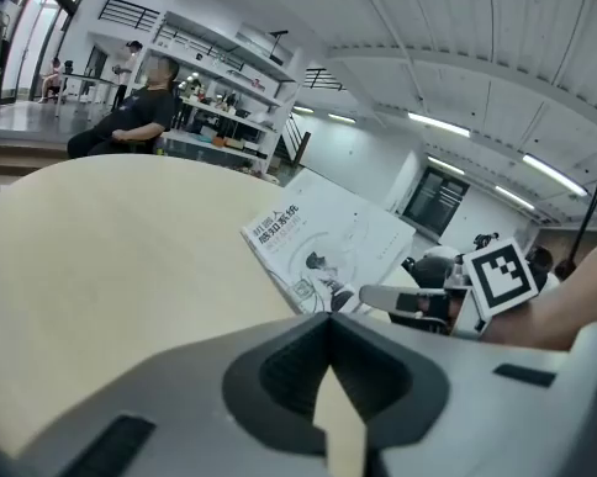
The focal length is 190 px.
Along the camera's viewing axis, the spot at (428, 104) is 2.41 m out.
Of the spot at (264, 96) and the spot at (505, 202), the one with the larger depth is the spot at (505, 202).
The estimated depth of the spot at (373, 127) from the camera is 4.26 m.
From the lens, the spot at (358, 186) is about 4.82 m away.
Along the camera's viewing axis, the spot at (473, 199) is 4.05 m out.
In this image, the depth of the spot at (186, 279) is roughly 0.22 m.
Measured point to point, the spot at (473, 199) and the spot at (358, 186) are 3.69 m apart.
